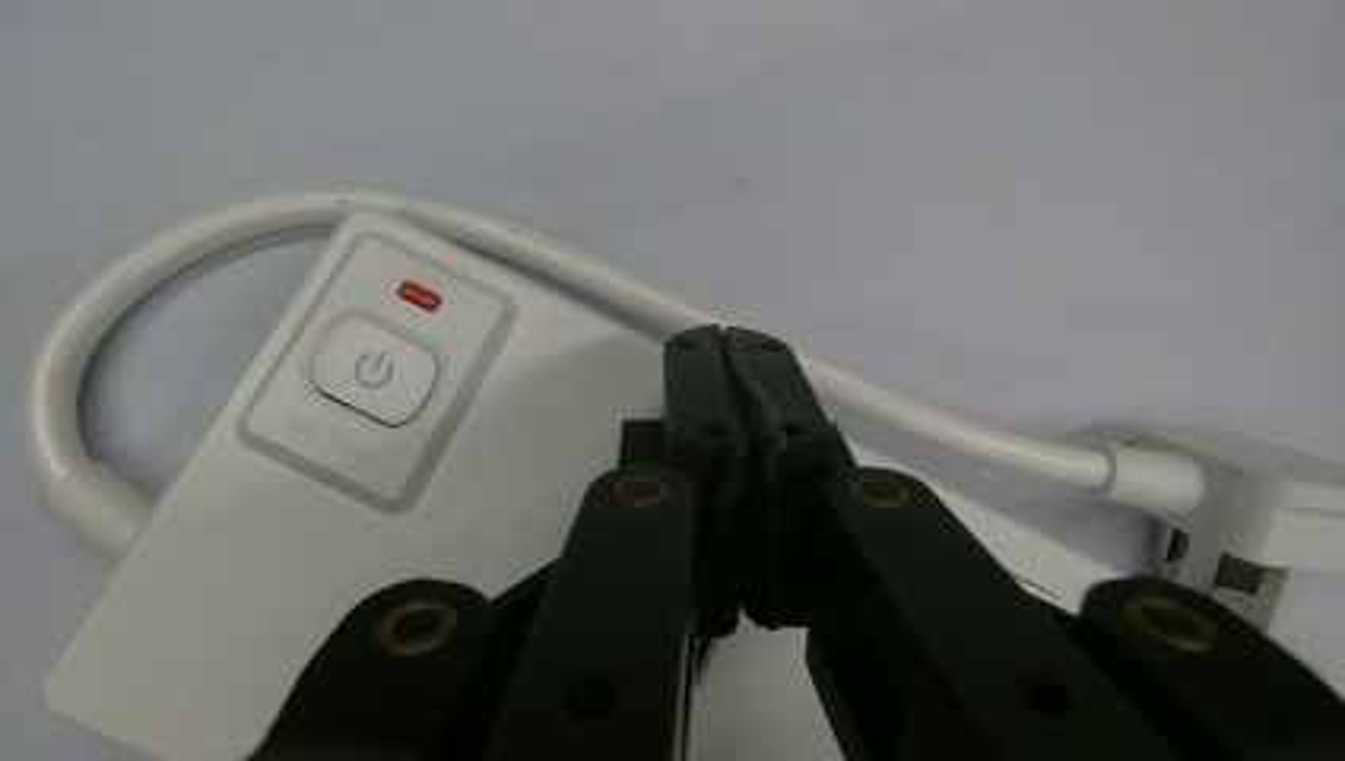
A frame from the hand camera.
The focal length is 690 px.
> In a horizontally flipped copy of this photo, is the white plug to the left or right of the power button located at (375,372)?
left
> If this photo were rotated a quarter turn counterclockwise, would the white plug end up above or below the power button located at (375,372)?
above
